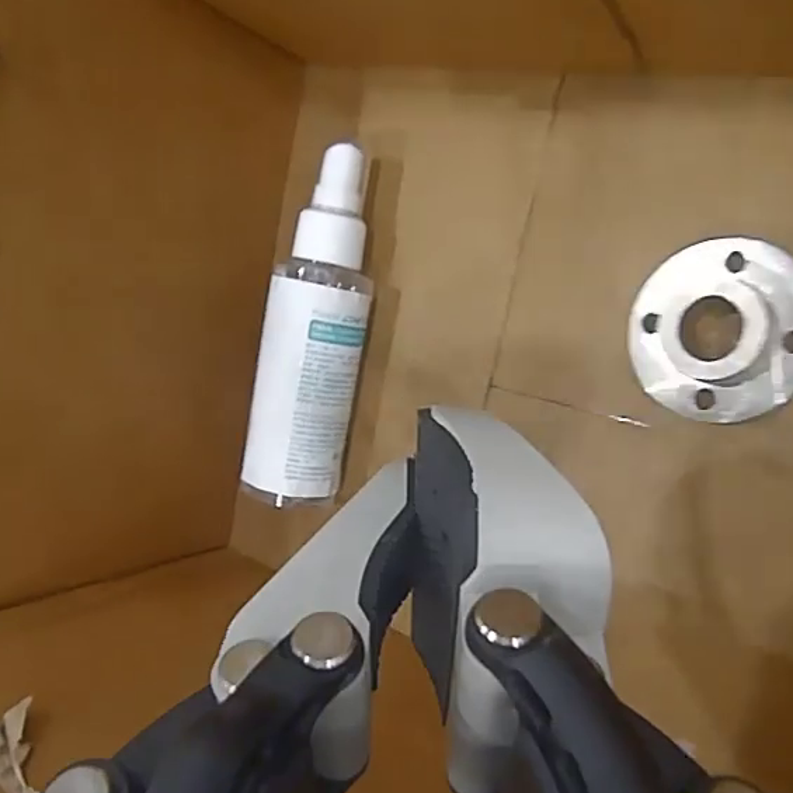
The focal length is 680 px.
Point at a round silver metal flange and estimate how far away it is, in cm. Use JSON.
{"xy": [726, 326], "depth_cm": 20.1}
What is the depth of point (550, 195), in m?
0.228
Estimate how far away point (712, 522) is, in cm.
21.2
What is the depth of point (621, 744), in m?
0.072
